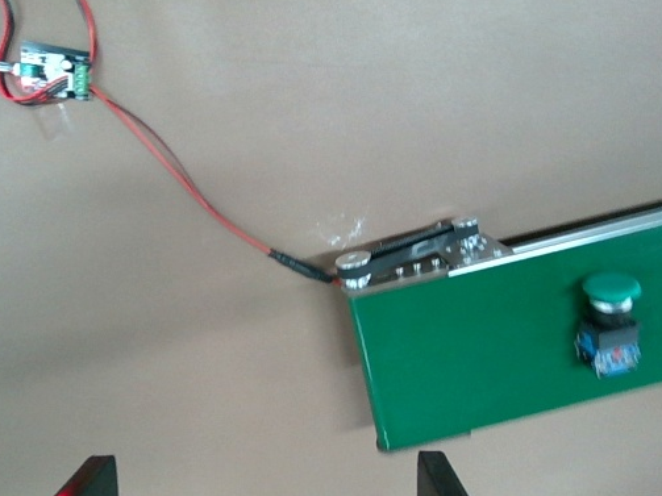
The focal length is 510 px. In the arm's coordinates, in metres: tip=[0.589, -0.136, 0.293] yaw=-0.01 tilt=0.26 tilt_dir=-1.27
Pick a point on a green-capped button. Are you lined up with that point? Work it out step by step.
Green-capped button: at (610, 287)
Going straight down, the gripper lands at: (262, 234)
Error right in the picture ≈ 0.270 m
Error up in the picture ≈ -0.032 m
Picture right, in the arm's axes = (cos(yaw), sin(yaw)) = (cos(-0.01), sin(-0.01)) = (1.000, -0.010)
Picture up, in the arm's axes = (-sin(yaw), cos(yaw)) = (0.010, 1.000)
Move = error right × picture right + error up × picture up = 0.270 × (1.000, -0.010) + (-0.032) × (0.010, 1.000) = (0.270, -0.035) m
Goal = tip + move = (0.589, -0.136) + (0.270, -0.035) = (0.859, -0.171) m
Length of the move = √(0.270² + (-0.035)²) = 0.272 m
Lined up (within 0.02 m)? 0.272 ≥ 0.02, so no
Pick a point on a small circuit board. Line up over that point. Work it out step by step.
Small circuit board: at (45, 63)
Going straight down, the gripper lands at: (262, 234)
Error right in the picture ≈ -0.154 m
Error up in the picture ≈ 0.138 m
Picture right, in the arm's axes = (cos(yaw), sin(yaw)) = (cos(-0.01), sin(-0.01)) = (1.000, -0.010)
Picture up, in the arm's axes = (-sin(yaw), cos(yaw)) = (0.010, 1.000)
Move = error right × picture right + error up × picture up = -0.154 × (1.000, -0.010) + 0.138 × (0.010, 1.000) = (-0.153, 0.140) m
Goal = tip + move = (0.589, -0.136) + (-0.153, 0.140) = (0.436, 0.004) m
Length of the move = √((-0.153)² + 0.140²) = 0.207 m
Lined up to begin with (within 0.02 m)? 0.207 ≥ 0.02, so no
